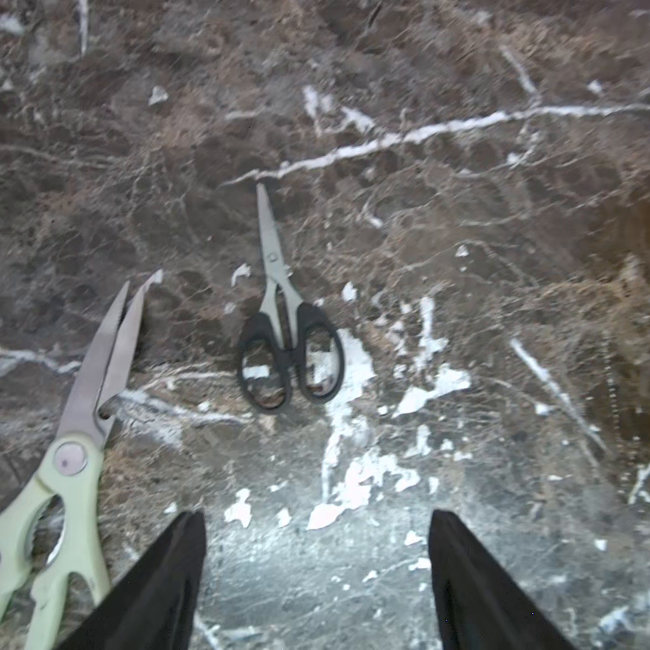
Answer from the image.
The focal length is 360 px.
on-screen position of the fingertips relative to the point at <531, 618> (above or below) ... above
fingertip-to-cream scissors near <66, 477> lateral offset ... 5in to the left
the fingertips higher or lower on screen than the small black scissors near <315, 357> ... lower
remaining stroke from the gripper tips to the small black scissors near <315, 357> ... 4in
